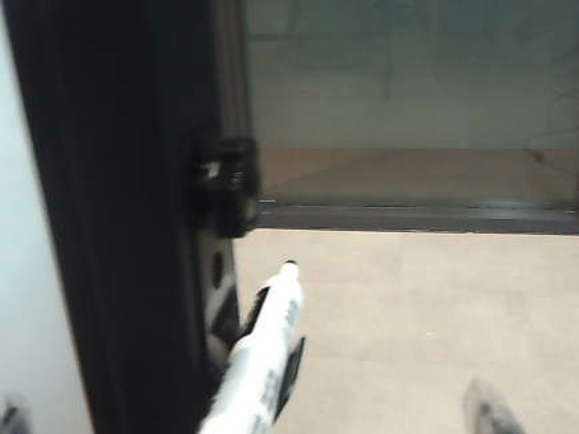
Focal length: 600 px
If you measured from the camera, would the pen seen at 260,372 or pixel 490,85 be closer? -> The pen seen at 260,372.
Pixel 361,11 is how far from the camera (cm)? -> The depth is 156.3 centimetres.
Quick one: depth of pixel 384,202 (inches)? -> Its depth is about 71.2 inches.
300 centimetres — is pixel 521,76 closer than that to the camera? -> Yes
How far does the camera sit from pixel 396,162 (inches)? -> Pixel 396,162 sits about 69.1 inches away.
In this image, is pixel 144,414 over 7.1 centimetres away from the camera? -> Yes
